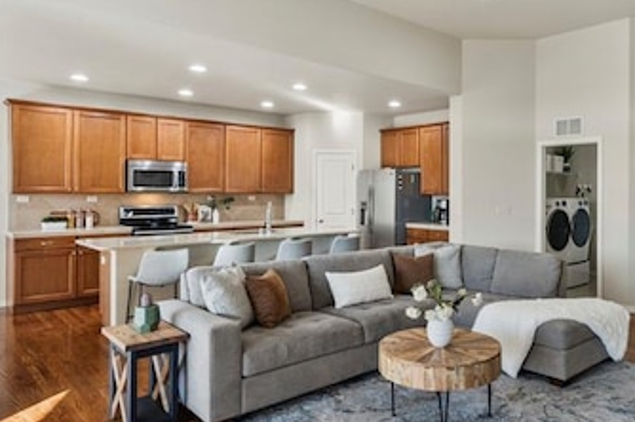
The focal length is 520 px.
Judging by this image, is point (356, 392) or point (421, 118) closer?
point (356, 392)

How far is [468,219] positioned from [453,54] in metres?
2.05

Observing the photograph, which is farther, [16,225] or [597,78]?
[16,225]

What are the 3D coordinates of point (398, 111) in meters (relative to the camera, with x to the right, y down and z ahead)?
(1.30, -1.55, 7.88)

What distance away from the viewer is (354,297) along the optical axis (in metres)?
4.27

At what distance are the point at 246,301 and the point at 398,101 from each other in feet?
13.9

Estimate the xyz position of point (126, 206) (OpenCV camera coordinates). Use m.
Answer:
(-2.56, -0.08, 7.85)

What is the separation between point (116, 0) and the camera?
3.89 meters

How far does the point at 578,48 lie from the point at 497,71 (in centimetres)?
100

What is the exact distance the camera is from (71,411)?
3.70 m

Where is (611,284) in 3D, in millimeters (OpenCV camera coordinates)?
(3368, 841, 5455)

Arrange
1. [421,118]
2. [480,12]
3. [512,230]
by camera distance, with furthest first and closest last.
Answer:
[421,118], [512,230], [480,12]

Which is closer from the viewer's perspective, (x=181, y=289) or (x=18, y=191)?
(x=181, y=289)

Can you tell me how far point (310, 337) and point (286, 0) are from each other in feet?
9.67

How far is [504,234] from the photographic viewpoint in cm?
621

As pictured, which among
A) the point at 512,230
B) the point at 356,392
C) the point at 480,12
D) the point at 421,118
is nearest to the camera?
the point at 356,392

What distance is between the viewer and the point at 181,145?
8.04m

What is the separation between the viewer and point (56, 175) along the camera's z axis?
713 centimetres

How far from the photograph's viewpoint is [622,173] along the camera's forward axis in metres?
5.34

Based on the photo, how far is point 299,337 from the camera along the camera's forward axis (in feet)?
11.6

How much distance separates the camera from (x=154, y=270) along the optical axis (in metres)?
5.19

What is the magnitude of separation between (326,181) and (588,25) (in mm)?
4706

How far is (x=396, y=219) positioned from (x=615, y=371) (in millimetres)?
4355
